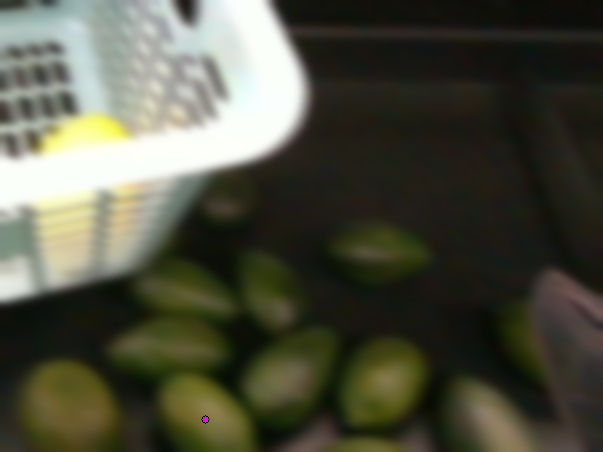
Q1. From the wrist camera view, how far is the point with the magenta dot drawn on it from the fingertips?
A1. about 33.5 cm

